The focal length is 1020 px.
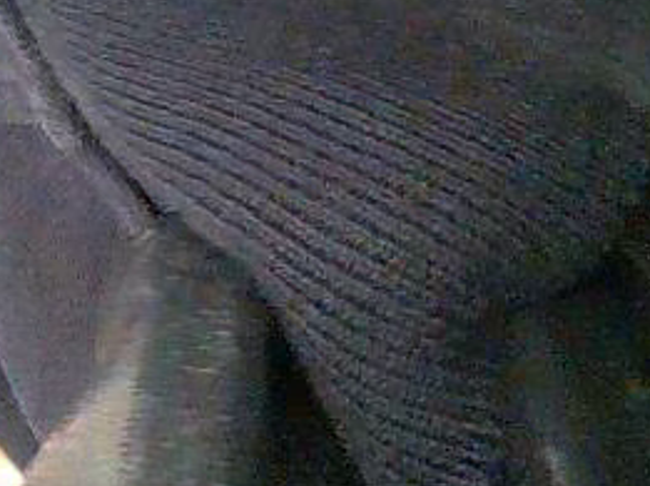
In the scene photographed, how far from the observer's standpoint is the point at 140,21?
0.238 ft

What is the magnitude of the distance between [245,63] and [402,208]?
0.015 meters

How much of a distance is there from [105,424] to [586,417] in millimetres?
30

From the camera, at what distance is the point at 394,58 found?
6.6 cm

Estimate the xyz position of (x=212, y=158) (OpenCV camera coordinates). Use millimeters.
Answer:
(-8, -6, 73)

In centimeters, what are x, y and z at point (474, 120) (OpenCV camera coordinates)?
(1.0, -0.8, 6.6)

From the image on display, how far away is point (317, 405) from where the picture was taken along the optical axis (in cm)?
7.4

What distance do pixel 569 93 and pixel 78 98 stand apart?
0.039m

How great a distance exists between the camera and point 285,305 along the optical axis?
7.2cm

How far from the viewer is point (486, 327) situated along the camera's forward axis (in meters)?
0.071

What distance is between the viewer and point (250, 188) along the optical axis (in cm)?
7.2

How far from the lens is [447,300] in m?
0.070

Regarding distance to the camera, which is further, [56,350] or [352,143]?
[56,350]

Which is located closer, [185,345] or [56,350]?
[185,345]

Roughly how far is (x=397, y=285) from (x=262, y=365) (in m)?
0.011

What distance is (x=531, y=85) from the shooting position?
64 millimetres

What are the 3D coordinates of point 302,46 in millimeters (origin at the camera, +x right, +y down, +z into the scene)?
(-2, -13, 67)

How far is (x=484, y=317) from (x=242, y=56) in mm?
25

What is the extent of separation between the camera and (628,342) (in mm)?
69

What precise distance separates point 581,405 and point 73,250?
0.070 meters
